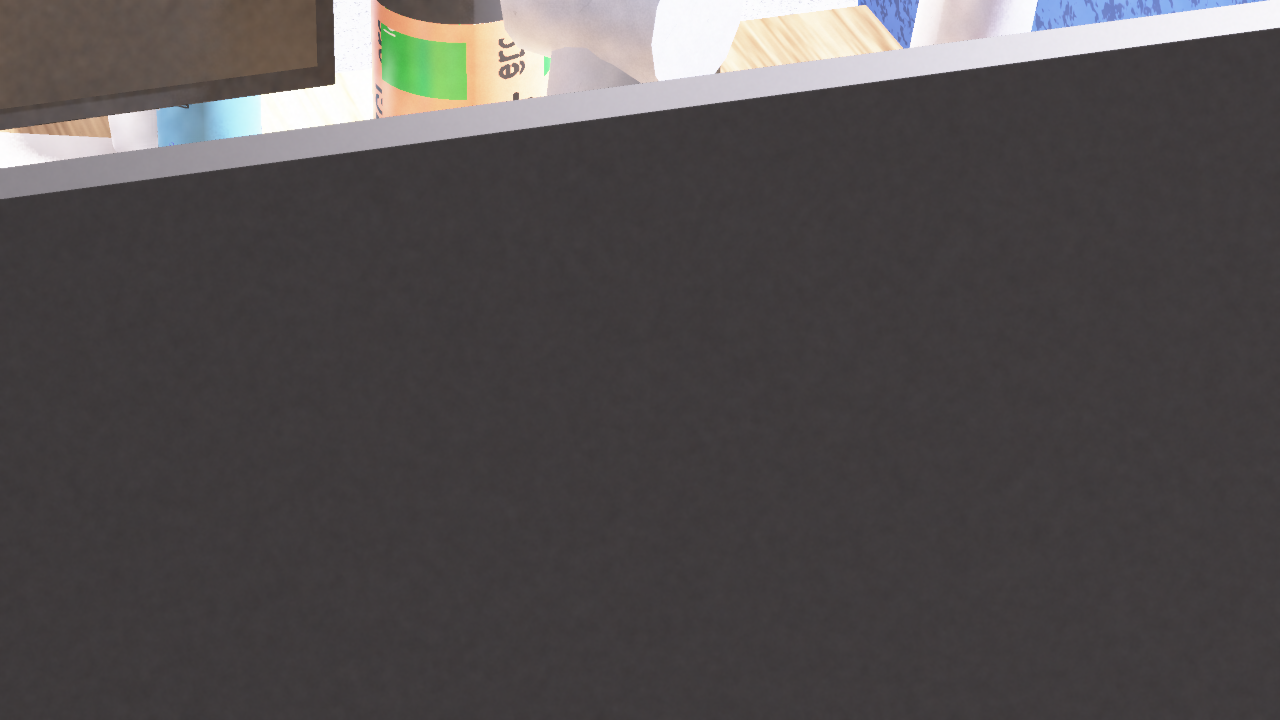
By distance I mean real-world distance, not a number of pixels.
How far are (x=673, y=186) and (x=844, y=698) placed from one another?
0.715 ft

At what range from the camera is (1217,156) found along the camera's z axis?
57.08 inches

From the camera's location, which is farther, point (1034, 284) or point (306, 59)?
point (306, 59)

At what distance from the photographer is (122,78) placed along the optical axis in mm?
2109

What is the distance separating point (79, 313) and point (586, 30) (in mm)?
401

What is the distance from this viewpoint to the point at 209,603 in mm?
1410

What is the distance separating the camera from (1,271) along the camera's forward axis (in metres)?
1.329

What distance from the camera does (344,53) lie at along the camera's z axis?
432.5cm

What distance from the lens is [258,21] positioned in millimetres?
2119

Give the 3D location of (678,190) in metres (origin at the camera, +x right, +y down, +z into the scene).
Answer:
(0.012, -0.054, 1.391)

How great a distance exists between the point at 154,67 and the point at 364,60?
7.235 ft

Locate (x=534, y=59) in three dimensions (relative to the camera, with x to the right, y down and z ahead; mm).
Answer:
(-51, -145, 2118)

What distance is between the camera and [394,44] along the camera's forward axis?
2.108 metres

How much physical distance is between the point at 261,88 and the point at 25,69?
0.387 feet

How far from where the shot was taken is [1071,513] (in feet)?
4.930

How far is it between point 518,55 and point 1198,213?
2.298 ft

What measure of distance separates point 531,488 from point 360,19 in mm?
2999

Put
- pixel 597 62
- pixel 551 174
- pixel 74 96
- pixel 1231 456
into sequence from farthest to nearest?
pixel 74 96
pixel 597 62
pixel 1231 456
pixel 551 174

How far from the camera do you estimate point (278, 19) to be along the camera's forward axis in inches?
83.53

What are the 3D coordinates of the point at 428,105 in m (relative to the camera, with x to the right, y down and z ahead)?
(-0.102, -0.122, 2.113)

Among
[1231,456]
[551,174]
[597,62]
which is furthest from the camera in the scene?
[597,62]

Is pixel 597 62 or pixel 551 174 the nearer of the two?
pixel 551 174

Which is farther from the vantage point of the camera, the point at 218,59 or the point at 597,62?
the point at 218,59
